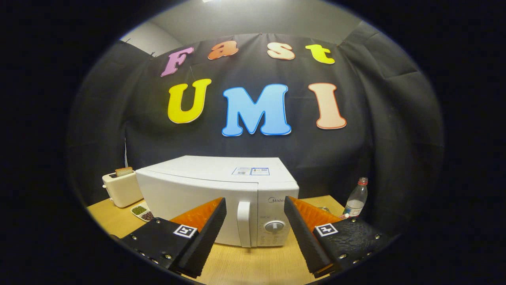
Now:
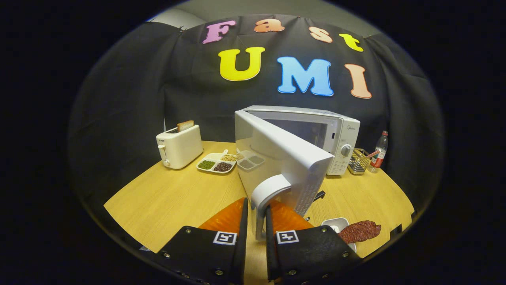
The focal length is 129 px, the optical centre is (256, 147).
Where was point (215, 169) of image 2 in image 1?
[142, 216]
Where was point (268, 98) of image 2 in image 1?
[211, 145]
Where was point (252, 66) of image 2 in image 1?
[196, 104]
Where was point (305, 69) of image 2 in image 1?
[254, 101]
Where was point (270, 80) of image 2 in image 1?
[215, 120]
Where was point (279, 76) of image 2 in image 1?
[224, 115]
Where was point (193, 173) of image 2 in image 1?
[127, 214]
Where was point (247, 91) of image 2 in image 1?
[192, 134]
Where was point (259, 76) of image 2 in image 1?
[204, 116]
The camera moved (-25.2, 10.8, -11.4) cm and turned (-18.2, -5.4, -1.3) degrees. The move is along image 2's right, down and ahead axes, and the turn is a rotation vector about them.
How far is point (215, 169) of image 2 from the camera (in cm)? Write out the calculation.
Same point in image 1: (142, 216)
Lens distortion: too large to triangulate
Estimated depth: about 48.5 cm
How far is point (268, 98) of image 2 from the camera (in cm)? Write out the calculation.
Same point in image 1: (211, 145)
Lens distortion: too large to triangulate
Estimated depth: about 74.2 cm
